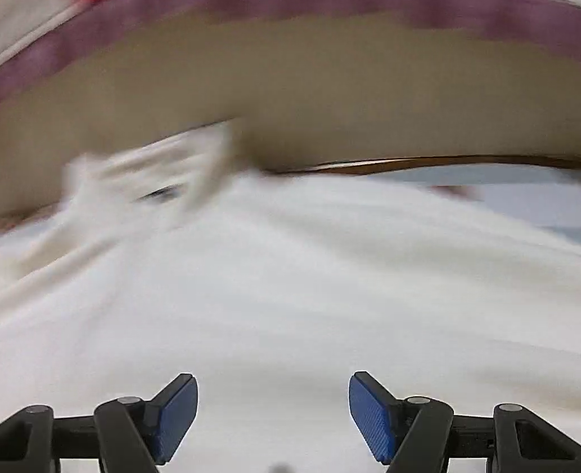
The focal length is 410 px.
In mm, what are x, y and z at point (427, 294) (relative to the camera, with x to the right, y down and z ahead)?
(87, 35, 256)

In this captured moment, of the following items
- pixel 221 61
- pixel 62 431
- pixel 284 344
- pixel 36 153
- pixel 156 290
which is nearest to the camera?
pixel 62 431

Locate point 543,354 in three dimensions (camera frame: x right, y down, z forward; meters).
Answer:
(0.147, 0.063, 0.205)

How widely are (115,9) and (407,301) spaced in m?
0.360

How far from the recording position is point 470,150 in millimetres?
405

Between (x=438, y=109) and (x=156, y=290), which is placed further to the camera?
(x=438, y=109)

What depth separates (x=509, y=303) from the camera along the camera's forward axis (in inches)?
9.45

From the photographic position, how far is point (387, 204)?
0.326m

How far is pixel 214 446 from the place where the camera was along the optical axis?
7.51 inches

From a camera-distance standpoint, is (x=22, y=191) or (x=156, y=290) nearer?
(x=156, y=290)

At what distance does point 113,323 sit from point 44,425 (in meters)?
0.222

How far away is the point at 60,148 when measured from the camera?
0.470m

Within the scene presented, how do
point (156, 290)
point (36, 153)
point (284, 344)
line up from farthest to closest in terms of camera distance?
point (36, 153) > point (156, 290) > point (284, 344)

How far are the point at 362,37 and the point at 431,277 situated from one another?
0.748 ft

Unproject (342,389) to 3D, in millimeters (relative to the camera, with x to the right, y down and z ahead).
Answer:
(28, 79, 208)

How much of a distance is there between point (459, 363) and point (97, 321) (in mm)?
247

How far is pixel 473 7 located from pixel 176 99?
0.988ft

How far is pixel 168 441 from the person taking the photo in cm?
9.3

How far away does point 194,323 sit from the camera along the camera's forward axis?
0.863ft

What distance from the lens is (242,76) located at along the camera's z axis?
395mm

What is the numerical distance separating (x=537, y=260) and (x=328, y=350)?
16.7 cm

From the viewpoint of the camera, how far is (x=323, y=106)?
0.407 m

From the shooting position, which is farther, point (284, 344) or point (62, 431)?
point (284, 344)
